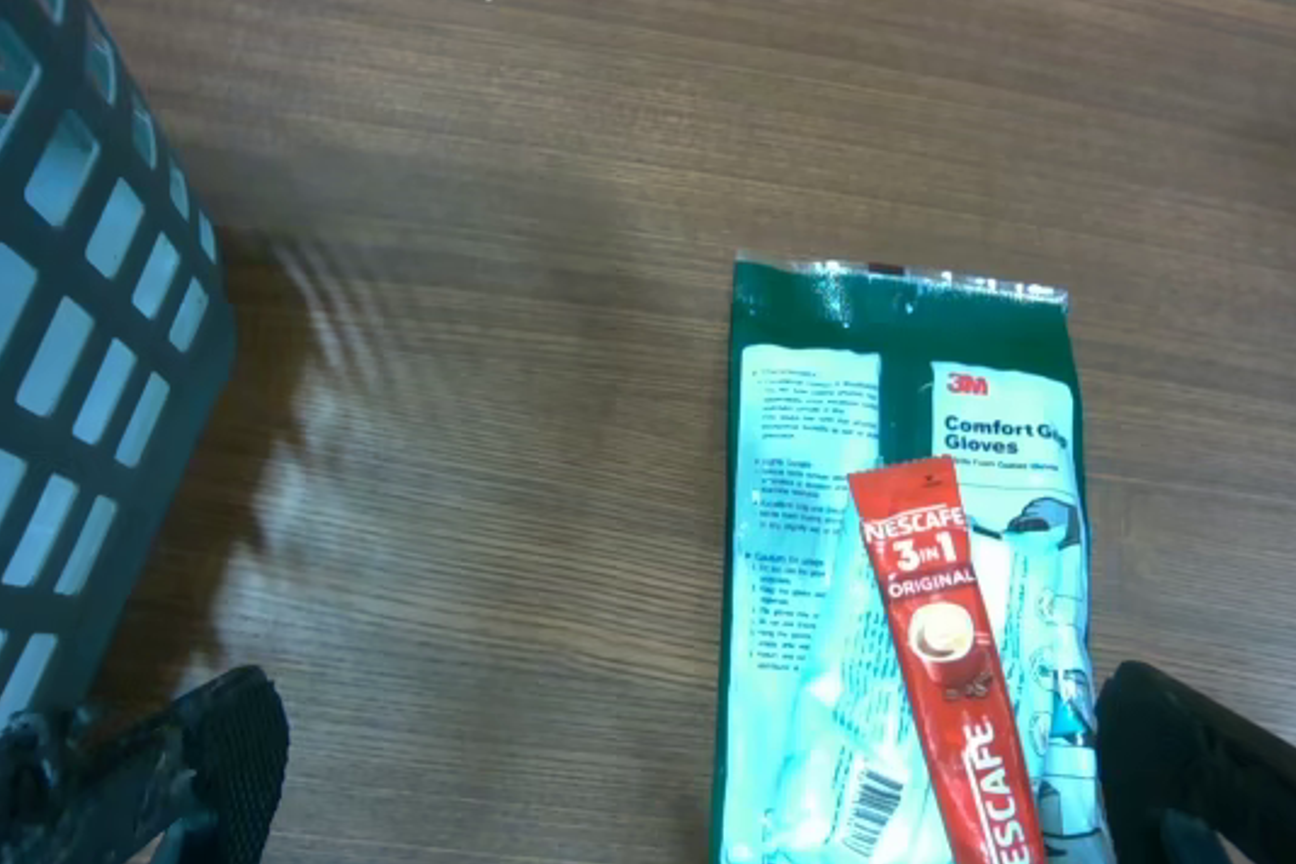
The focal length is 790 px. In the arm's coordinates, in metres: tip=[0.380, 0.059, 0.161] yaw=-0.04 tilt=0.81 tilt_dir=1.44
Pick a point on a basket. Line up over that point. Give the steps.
Basket: pixel (76, 324)
Spot straight below the gripper: (641, 716)
Offset right in the picture ~ -0.137 m
Offset up in the picture ~ 0.083 m
Picture right, in the arm's axes = (cos(yaw), sin(yaw)) = (cos(-0.04), sin(-0.04)) = (0.999, -0.040)
Picture up, in the arm's axes = (-sin(yaw), cos(yaw)) = (0.040, 0.999)
Move = offset right * picture right + offset up * picture up = -0.137 * (0.999, -0.040) + 0.083 * (0.040, 0.999) = (-0.134, 0.088) m
Target = tip + move = (0.380, 0.059) + (-0.134, 0.088) = (0.246, 0.147) m
Length of the move = sqrt((-0.134)**2 + 0.088**2) = 0.160 m
Lined up already (within 0.02 m)? 0.160 >= 0.02, so no
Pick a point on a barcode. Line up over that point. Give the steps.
Barcode: pixel (879, 792)
Spot straight below the gripper: (641, 716)
Offset right in the picture ~ 0.066 m
Offset up in the picture ~ -0.020 m
Picture right, in the arm's axes = (cos(yaw), sin(yaw)) = (cos(-0.04), sin(-0.04)) = (0.999, -0.040)
Picture up, in the arm's axes = (-sin(yaw), cos(yaw)) = (0.040, 0.999)
Move = offset right * picture right + offset up * picture up = 0.066 * (0.999, -0.040) + (-0.020) * (0.040, 0.999) = (0.065, -0.023) m
Target = tip + move = (0.380, 0.059) + (0.065, -0.023) = (0.445, 0.036) m
Length of the move = sqrt(0.065**2 + (-0.023)**2) = 0.069 m
Lined up already (within 0.02 m)? 0.069 >= 0.02, so no
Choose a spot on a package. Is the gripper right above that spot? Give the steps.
Package: pixel (901, 367)
Spot straight below the gripper: (641, 716)
Offset right in the picture ~ 0.090 m
Offset up in the picture ~ 0.123 m
Picture right, in the arm's axes = (cos(yaw), sin(yaw)) = (cos(-0.04), sin(-0.04)) = (0.999, -0.040)
Picture up, in the arm's axes = (-sin(yaw), cos(yaw)) = (0.040, 0.999)
Move = offset right * picture right + offset up * picture up = 0.090 * (0.999, -0.040) + 0.123 * (0.040, 0.999) = (0.095, 0.119) m
Target = tip + move = (0.380, 0.059) + (0.095, 0.119) = (0.475, 0.178) m
Length of the move = sqrt(0.095**2 + 0.119**2) = 0.152 m
Lined up (within 0.02 m)? 0.152 >= 0.02, so no
